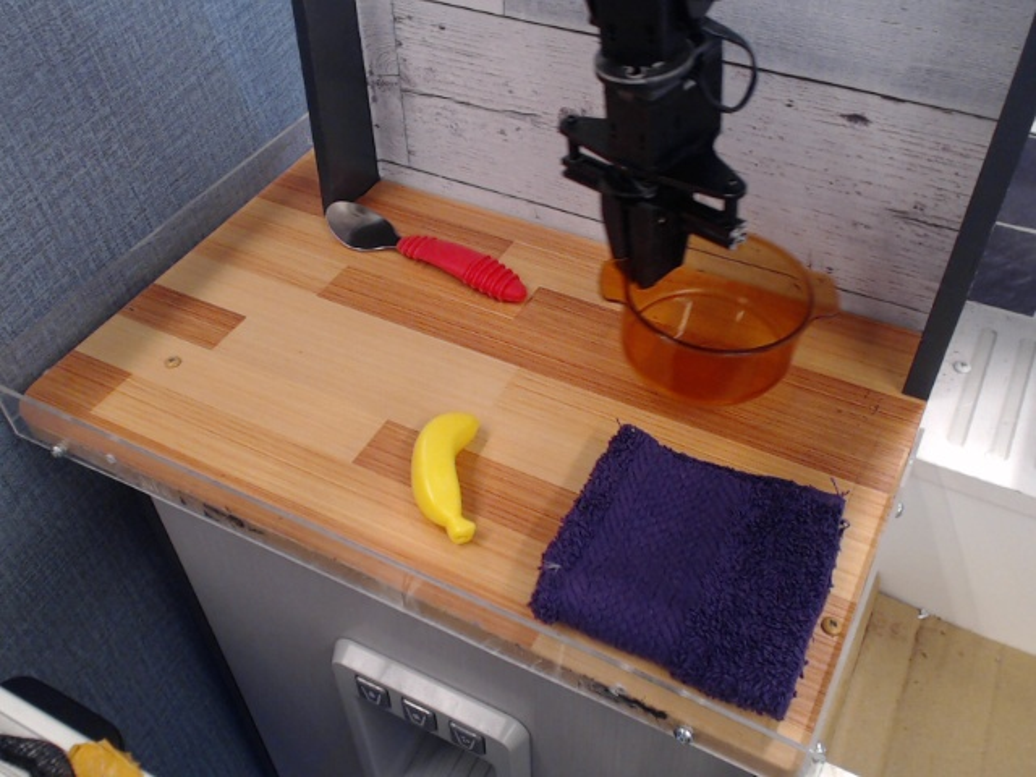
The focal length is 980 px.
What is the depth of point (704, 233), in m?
0.426
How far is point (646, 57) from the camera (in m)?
0.388
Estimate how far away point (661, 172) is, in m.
0.419
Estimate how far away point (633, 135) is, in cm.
41.5
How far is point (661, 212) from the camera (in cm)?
42.6
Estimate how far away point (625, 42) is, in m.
0.388
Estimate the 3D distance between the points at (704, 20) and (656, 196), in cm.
7.5
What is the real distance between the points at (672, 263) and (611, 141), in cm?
7.0
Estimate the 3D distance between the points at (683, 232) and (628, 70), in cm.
9.1
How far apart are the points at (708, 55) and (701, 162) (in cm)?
4.3
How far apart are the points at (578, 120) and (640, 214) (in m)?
0.059
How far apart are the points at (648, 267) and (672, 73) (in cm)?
9.6
